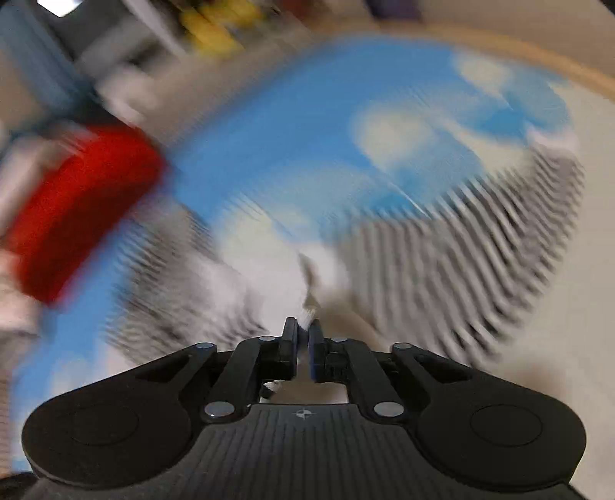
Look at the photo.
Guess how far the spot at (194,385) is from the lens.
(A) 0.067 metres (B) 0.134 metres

(A)

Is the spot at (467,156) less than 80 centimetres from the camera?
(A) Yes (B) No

(A)

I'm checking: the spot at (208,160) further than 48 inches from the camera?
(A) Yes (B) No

(B)

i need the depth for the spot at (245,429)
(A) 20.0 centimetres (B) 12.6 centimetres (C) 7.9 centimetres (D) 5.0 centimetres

(D)

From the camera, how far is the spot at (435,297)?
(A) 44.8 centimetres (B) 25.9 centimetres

(B)

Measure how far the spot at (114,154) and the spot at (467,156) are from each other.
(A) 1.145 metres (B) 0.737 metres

(B)

